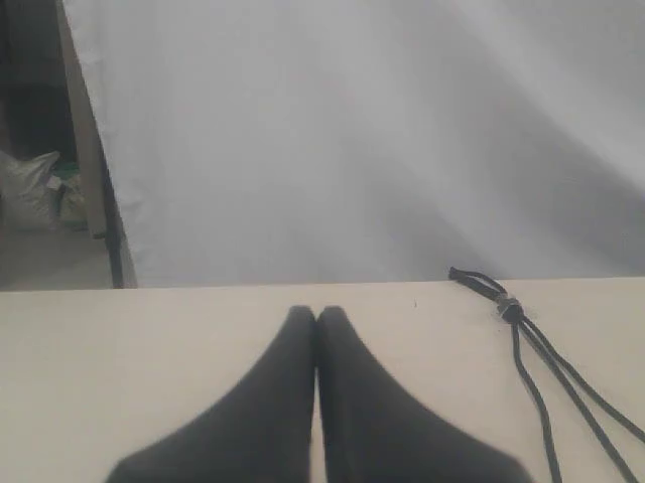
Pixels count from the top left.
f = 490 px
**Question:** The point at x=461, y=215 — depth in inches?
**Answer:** 36.6 inches

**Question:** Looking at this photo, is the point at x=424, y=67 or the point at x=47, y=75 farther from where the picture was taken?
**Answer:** the point at x=47, y=75

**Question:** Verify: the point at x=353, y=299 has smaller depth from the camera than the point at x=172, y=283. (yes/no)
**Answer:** yes

